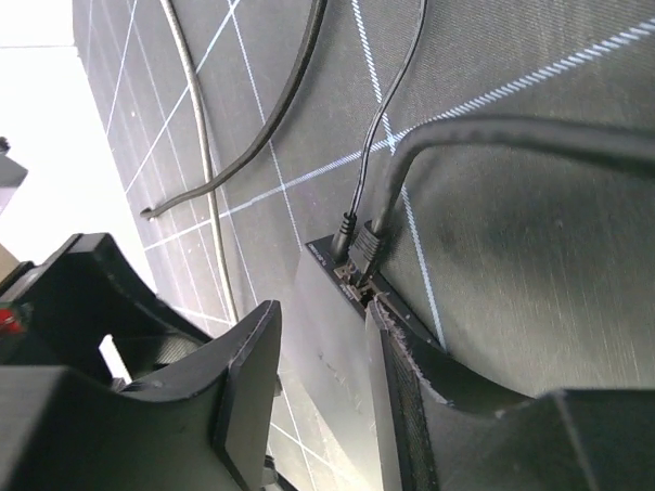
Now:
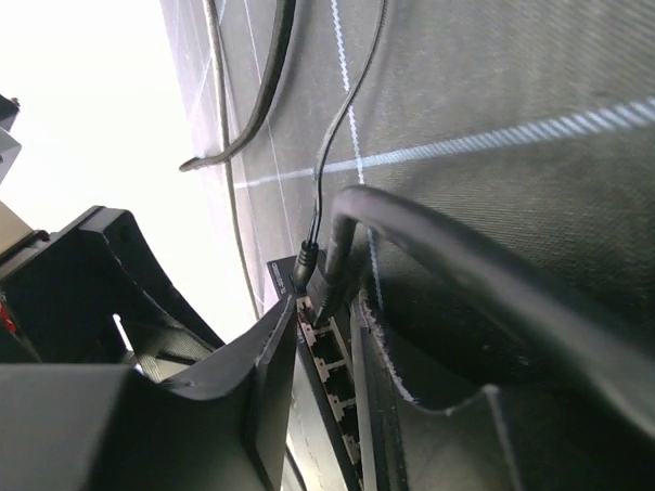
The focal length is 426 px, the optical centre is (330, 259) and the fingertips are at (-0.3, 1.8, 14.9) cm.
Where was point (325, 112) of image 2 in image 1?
[350, 111]
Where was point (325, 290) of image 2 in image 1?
[373, 245]
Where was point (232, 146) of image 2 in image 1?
[226, 171]
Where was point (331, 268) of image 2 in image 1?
[381, 221]
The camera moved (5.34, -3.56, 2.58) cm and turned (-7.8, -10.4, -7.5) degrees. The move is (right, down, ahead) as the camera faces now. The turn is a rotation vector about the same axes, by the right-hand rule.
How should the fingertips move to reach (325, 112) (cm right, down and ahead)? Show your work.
Same point in image 1: (350, 111)
Lens distortion: small
Without the rotation = (350, 111) rotated by (7.8, 10.4, 7.5) degrees = (458, 46)
Disparity in x = 458 - 325 = 133 px
Pixels from centre = 458 - 330 = 128 px
Depth = (focal length * move right - pixels from centre * move ahead) / disparity = (426 * 5.34 - 128 * 2.58) / 133 = (2274.84 - 330.24) / 133 = 1944.6 / 133 = 14.6 cm
Right of the camera = (x - centre x) * depth / focal length = (325 - 330) * 14.6 / 426 = -0.2 cm
Down from the camera = (y - centre y) * depth / focal length = (112 - 259) * 14.6 / 426 = -5.0 cm
From the fingertips = (right, down, depth) - fingertips = (-0.2, -5.0, 14.6) - (-0.3, 1.8, 14.9) = (0.1, -6.8, -0.3) cm
Would the fingertips close on that exact spot? no
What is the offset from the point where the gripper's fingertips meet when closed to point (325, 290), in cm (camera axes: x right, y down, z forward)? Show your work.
Same point in image 1: (373, 245)
Lens distortion: small
Without the rotation = (373, 245) rotated by (7.8, 10.4, 7.5) degrees = (460, 196)
Disparity in x = 460 - 325 = 135 px
Pixels from centre = 460 - 330 = 130 px
Depth = (focal length * move right - pixels from centre * move ahead) / disparity = (426 * 5.34 - 130 * 2.58) / 135 = (2274.84 - 335.4) / 135 = 1939.44 / 135 = 14.4 cm
Right of the camera = (x - centre x) * depth / focal length = (325 - 330) * 14.4 / 426 = -0.2 cm
Down from the camera = (y - centre y) * depth / focal length = (290 - 259) * 14.4 / 426 = 1.0 cm
From the fingertips = (right, down, depth) - fingertips = (-0.2, 1.0, 14.4) - (-0.3, 1.8, 14.9) = (0.1, -0.8, -0.5) cm
Would the fingertips close on that exact spot? yes
